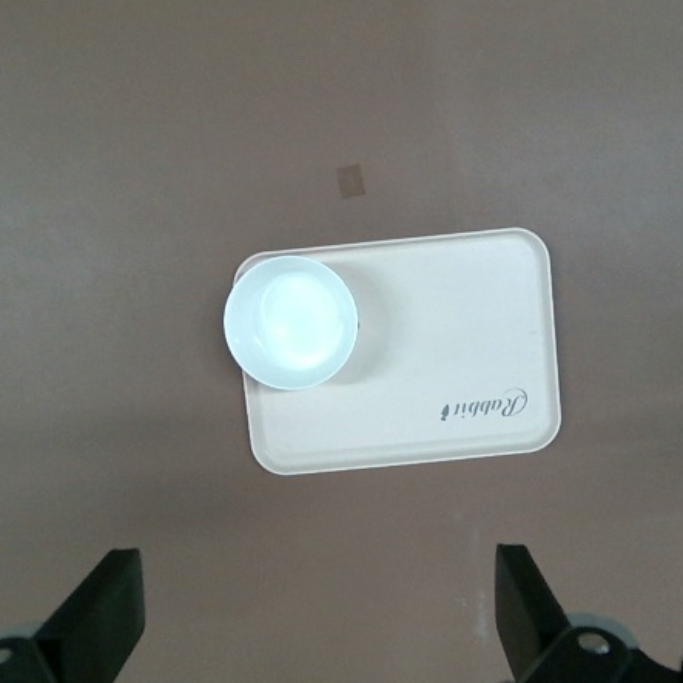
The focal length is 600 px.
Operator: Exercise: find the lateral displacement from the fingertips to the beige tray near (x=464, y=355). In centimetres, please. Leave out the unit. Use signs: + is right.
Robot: 11.3
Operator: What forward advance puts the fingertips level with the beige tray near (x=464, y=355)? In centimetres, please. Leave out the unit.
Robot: 42.5
